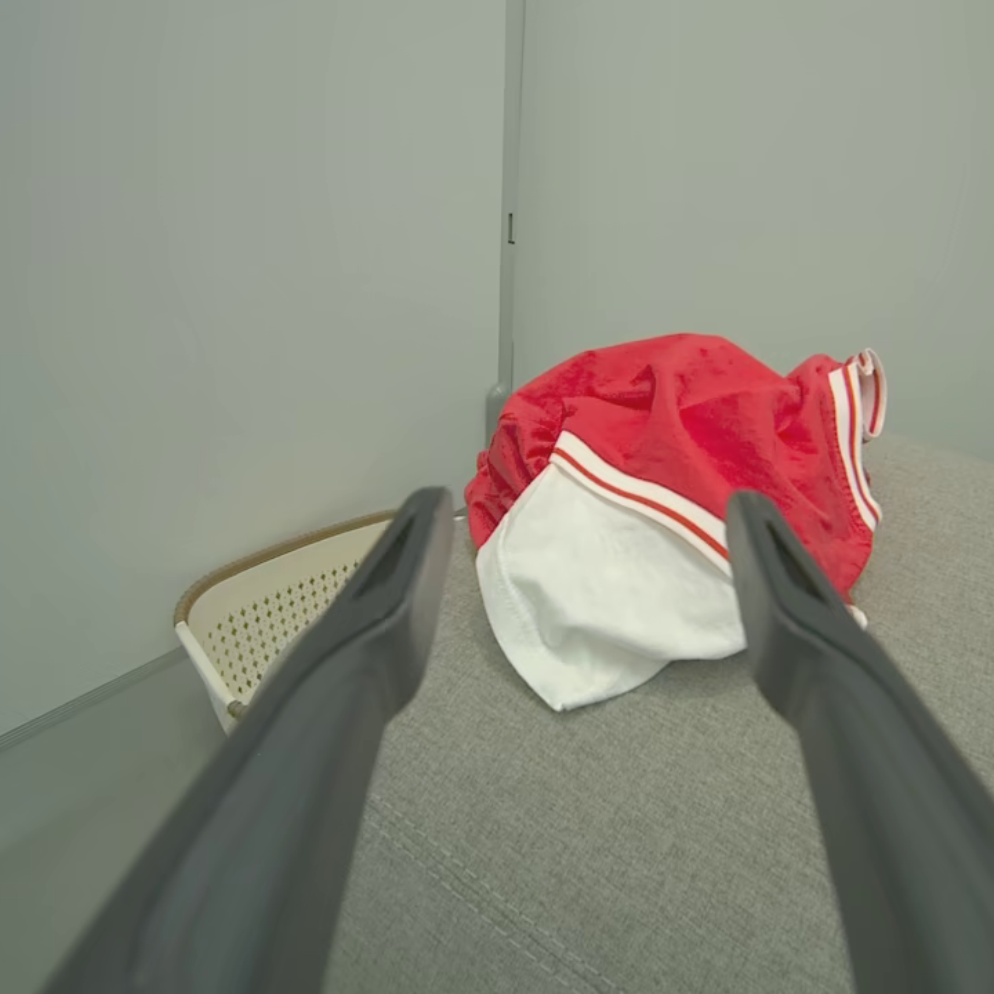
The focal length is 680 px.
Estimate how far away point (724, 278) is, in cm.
89.1
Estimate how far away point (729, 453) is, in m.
0.306
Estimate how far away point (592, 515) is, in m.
0.305
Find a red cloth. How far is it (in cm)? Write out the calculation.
Pixel: (711, 425)
Edges: (497, 428), (860, 473)
Size in the image = √((860 - 497)² + (473 - 428)²) = 366 px
Real size ≈ 18.1 cm
Depth = focal length × real size / size in the image = 680 × 18.1 / 366 = 33.6 cm
